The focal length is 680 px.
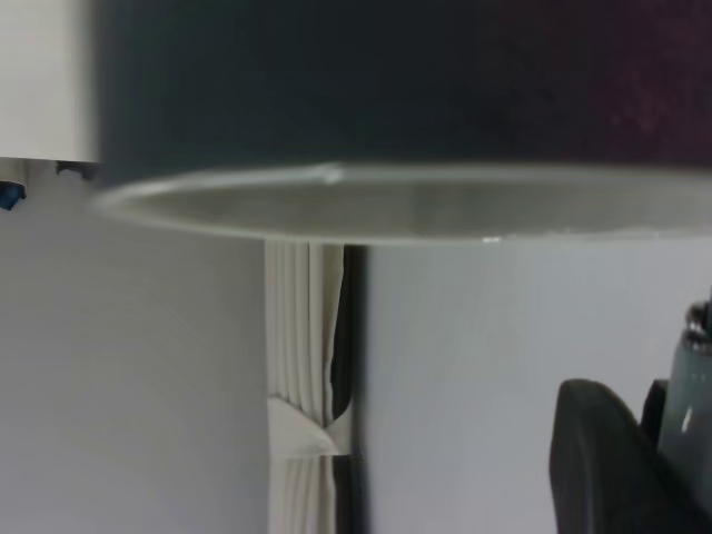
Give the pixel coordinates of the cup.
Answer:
(401, 100)

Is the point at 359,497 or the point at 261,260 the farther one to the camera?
the point at 261,260

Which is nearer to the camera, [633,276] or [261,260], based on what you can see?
[633,276]

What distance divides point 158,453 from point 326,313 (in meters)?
0.504

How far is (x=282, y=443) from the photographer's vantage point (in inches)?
47.31

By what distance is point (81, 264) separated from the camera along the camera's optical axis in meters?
1.354

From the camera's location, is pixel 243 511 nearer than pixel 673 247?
No

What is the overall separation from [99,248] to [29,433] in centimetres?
37.7

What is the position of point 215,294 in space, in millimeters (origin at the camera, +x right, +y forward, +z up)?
(-311, 1429, -40)

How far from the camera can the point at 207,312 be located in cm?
142.4

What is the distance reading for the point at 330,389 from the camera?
3.831 ft

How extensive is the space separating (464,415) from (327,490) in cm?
44.8

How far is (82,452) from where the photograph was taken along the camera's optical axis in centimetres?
134.5

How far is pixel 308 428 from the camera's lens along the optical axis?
115.6cm

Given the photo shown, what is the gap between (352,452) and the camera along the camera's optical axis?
1198 millimetres

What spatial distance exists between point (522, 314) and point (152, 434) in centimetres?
95.9

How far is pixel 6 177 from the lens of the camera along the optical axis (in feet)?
4.055

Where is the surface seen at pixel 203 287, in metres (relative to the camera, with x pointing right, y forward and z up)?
(-0.335, 1.422, -0.026)
